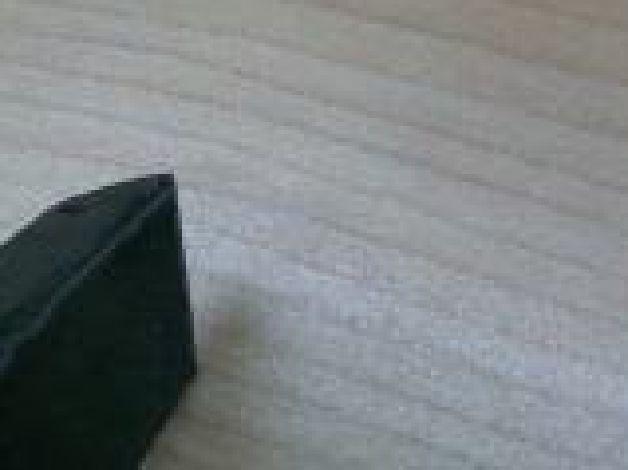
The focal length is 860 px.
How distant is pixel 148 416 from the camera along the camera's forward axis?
0.085 meters

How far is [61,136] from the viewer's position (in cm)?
12.1

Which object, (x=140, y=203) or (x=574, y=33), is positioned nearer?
(x=140, y=203)

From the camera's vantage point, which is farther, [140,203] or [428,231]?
[428,231]

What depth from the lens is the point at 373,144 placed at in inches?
4.37

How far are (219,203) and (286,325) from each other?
0.061 ft

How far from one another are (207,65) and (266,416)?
48mm

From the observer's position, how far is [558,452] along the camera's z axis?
3.65 inches

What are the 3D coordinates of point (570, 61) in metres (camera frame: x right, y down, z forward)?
(0.034, -0.023, 0.109)

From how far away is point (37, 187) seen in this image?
0.119 meters

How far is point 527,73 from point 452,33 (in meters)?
0.012

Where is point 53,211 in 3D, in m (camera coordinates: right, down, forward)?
(-0.022, -0.002, 0.083)

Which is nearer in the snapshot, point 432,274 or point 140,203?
point 140,203

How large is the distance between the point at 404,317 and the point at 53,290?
0.141 ft

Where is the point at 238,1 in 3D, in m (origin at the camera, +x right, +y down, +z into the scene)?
(-0.010, -0.033, 0.123)

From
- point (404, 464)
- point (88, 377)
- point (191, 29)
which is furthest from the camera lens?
point (191, 29)

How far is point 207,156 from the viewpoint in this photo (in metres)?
0.115

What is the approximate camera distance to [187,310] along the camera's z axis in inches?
4.01

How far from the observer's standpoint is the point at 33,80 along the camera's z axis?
12.5cm

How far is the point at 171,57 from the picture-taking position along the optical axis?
0.400 ft

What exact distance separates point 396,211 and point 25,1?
6.3cm

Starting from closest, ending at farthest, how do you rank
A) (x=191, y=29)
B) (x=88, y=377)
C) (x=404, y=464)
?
(x=88, y=377) → (x=404, y=464) → (x=191, y=29)

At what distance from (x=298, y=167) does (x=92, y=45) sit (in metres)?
0.036
